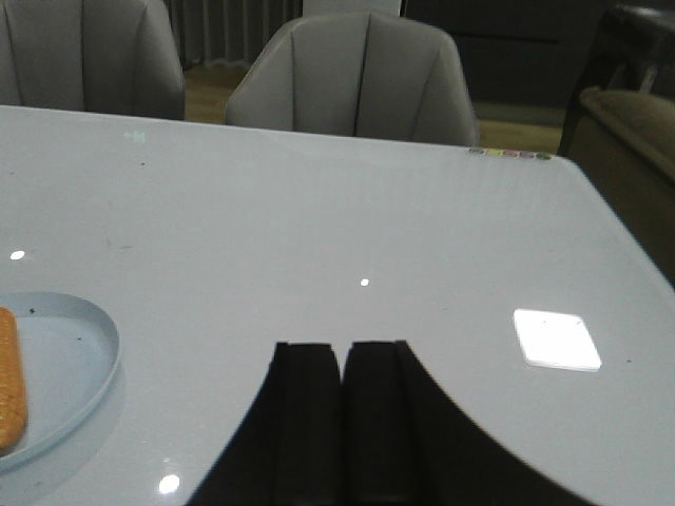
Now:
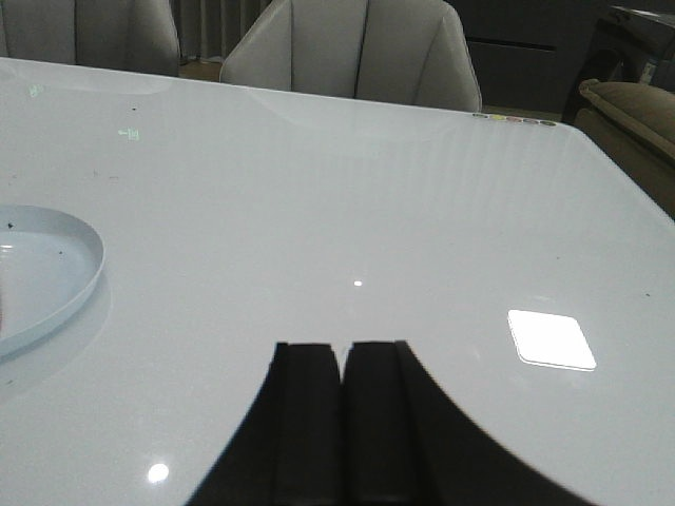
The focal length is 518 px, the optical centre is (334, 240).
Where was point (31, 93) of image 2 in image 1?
[42, 148]
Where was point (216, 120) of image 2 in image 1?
[221, 171]
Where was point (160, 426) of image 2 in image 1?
out of view
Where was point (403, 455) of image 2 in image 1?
on the gripper
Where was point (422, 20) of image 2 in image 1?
[419, 52]
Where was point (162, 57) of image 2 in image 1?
[167, 93]
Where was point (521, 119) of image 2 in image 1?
[517, 153]
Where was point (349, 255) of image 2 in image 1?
[349, 326]
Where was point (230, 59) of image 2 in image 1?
[234, 96]
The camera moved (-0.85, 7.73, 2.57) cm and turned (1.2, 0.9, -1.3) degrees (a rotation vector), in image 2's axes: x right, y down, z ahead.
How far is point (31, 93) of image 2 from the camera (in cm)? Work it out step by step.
In image 1: (42, 148)
Lens distortion: small
Corrected for the turn = (42, 148) rotated by (-1.2, -0.9, 1.3) degrees = (34, 152)
Parallax in y = 152 - 93 = 59 px
Pixels from centre = 152 - 240 = -88 px
Depth = (focal length * move down - pixels from centre * move ahead) / parallax = (518 * 7.73 - (-88) * 2.57) / 59 = (4004.14 - (-226.16)) / 59 = 4230.3 / 59 = 71.7 cm
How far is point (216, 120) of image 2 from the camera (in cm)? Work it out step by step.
In image 1: (221, 171)
Lens distortion: small
Corrected for the turn = (221, 171) rotated by (-1.2, -0.9, 1.3) degrees = (214, 179)
Parallax in y = 179 - 120 = 59 px
Pixels from centre = 179 - 240 = -61 px
Depth = (focal length * move down - pixels from centre * move ahead) / parallax = (518 * 7.73 - (-61) * 2.57) / 59 = (4004.14 - (-156.77)) / 59 = 4160.91 / 59 = 70.5 cm
